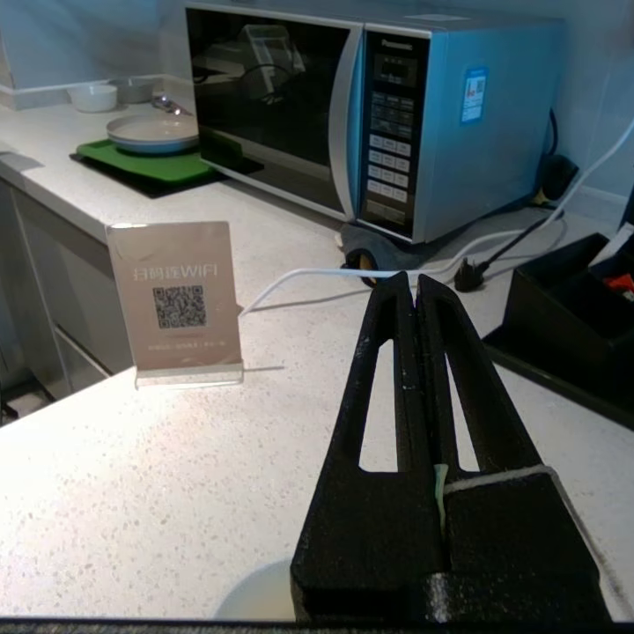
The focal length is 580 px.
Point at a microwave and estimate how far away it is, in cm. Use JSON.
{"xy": [372, 102], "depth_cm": 69.6}
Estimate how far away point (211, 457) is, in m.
0.47
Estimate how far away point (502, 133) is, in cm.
79.6
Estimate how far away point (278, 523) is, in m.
0.42
